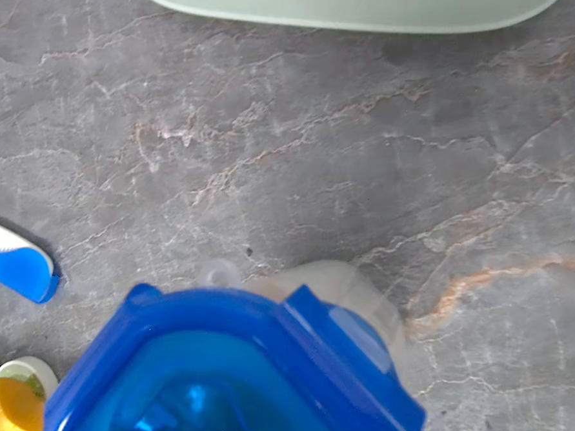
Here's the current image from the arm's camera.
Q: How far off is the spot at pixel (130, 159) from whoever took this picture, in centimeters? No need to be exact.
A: The depth is 26 cm.
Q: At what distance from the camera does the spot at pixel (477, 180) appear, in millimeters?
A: About 215 mm.
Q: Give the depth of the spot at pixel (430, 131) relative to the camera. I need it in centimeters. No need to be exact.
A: 22 cm or so.
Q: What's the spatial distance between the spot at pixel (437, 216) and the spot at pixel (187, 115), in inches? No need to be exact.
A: It's about 6 in.
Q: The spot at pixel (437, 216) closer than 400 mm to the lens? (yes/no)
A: yes
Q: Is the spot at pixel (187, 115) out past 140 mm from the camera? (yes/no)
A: yes
